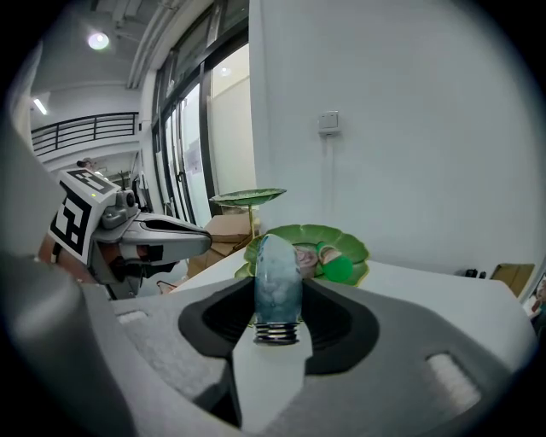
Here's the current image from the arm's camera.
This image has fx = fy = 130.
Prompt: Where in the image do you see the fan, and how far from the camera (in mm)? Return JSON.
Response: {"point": null, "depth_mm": null}

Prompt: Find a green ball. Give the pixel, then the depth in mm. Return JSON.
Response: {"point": [338, 269], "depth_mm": 141}

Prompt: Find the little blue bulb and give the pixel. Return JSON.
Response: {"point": [278, 282]}

